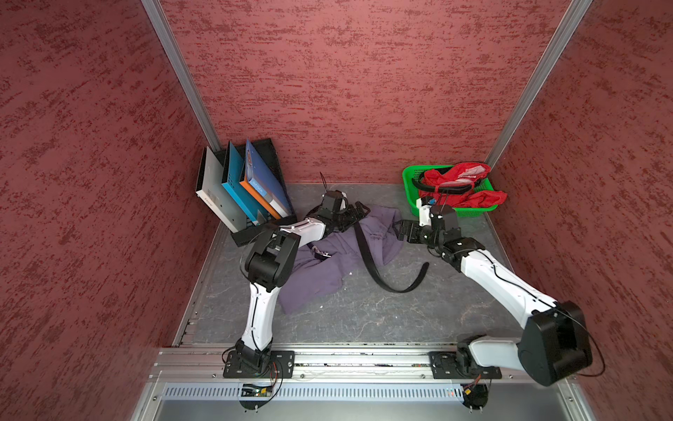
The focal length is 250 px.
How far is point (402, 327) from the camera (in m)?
0.83
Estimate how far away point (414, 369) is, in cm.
75.5
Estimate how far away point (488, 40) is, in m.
0.79
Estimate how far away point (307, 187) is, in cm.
122.1
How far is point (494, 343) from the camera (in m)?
0.57
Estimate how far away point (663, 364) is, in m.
0.54
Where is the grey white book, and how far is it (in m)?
(210, 189), 0.835 m
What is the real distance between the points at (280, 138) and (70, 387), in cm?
90.3
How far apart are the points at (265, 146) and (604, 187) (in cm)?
108.2
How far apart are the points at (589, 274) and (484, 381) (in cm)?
41.8
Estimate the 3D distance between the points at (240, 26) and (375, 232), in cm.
80.9
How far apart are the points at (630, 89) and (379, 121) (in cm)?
67.1
